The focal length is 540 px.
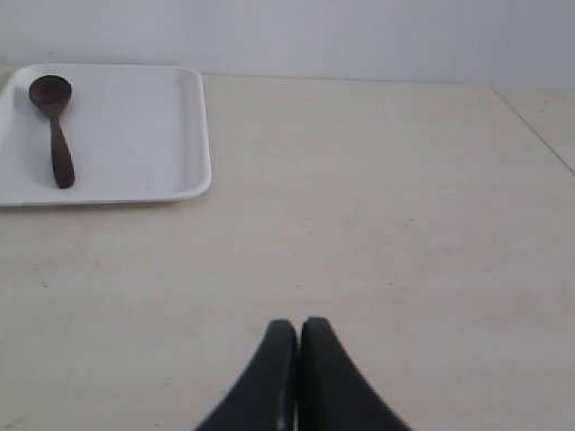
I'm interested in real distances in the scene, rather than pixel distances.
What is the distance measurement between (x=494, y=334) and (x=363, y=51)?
408 mm

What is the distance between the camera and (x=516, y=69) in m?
0.690

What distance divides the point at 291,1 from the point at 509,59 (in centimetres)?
28.5

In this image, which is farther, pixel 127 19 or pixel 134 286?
pixel 127 19

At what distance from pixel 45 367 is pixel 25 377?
11 mm

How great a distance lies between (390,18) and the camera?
0.631 metres

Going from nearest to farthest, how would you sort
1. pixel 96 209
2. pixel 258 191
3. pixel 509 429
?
pixel 509 429 < pixel 96 209 < pixel 258 191

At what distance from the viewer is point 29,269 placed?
37.5 cm

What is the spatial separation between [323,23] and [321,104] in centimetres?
9.5

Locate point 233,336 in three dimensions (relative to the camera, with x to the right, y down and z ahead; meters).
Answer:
(-0.033, 0.076, 0.342)

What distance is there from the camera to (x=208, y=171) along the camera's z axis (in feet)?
1.529

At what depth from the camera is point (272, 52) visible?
2.127ft

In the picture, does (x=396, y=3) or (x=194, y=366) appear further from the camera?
(x=396, y=3)

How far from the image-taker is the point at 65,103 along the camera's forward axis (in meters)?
0.541

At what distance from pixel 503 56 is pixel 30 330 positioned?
1.989ft

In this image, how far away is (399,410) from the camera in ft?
1.012

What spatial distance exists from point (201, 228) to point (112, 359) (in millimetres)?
131

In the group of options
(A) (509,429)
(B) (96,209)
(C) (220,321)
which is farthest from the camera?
(B) (96,209)

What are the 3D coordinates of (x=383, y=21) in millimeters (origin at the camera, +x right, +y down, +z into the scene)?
(111, -226, 633)

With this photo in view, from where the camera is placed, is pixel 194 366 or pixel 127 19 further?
pixel 127 19

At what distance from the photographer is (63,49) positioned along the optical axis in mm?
625

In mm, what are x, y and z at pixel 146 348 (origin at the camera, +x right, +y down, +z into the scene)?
(-84, 79, 329)

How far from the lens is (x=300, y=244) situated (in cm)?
41.8
